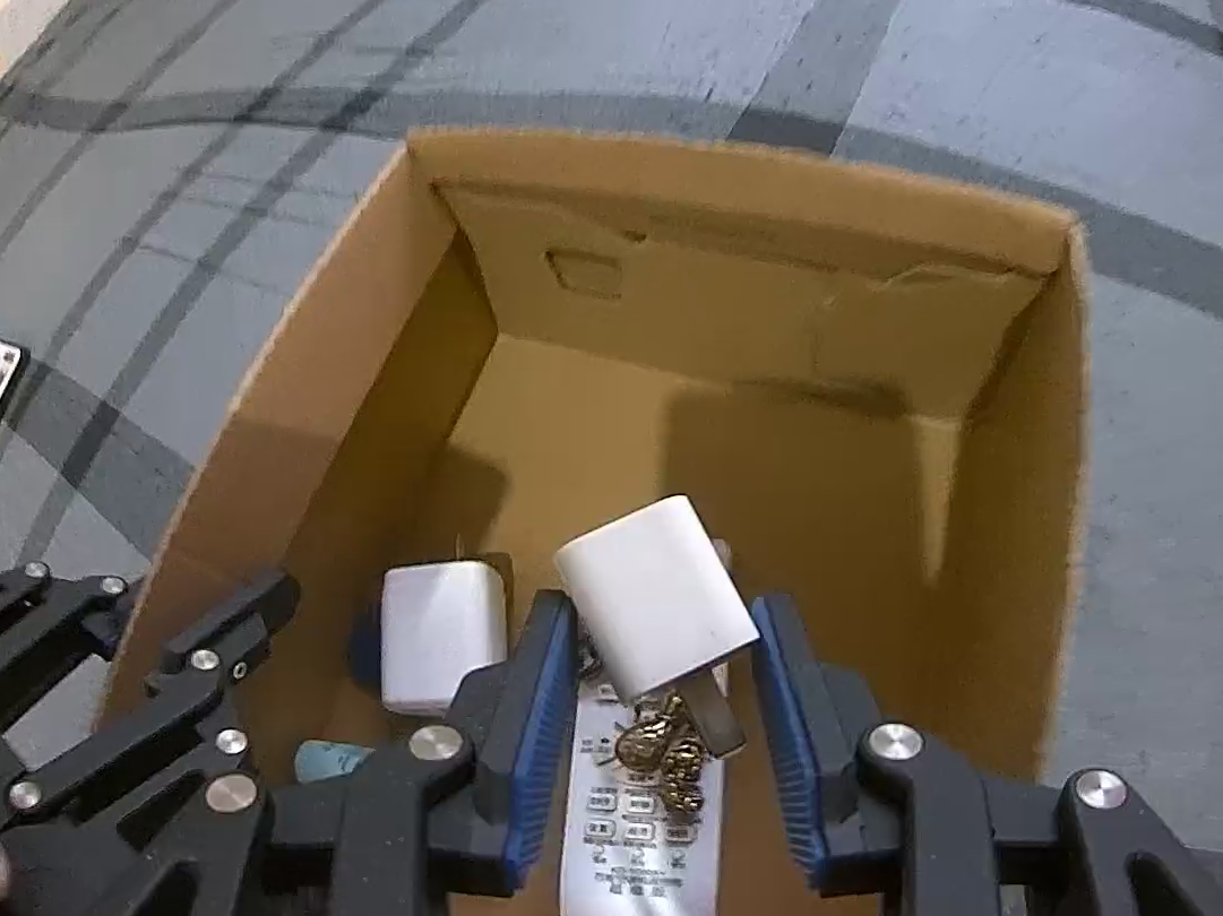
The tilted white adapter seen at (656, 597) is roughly 26 mm across.
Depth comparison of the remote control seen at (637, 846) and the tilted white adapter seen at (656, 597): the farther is the remote control.
